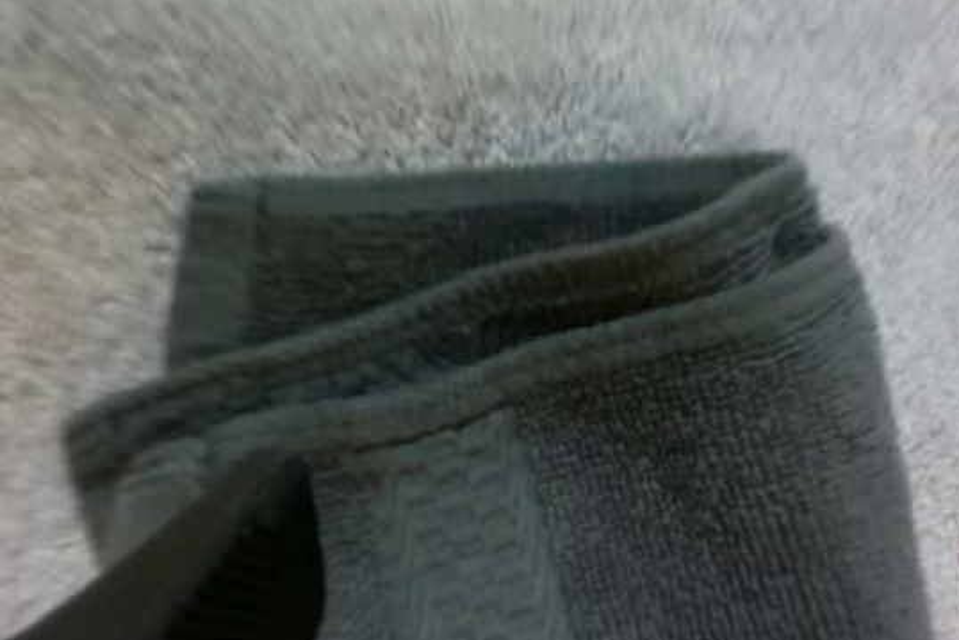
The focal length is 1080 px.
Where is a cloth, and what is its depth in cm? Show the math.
Position in the image: (580, 398)
Endpoints: (102, 402), (888, 402)
Apparent size = 888 − 102 = 786 px
Physical size ≈ 13.9 cm
Distance = focal length × physical size ÷ apparent size = 1080 × 13.9 ÷ 786 = 19.1 cm
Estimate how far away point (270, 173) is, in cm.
20.1
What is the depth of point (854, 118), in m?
0.213
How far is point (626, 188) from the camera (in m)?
0.202
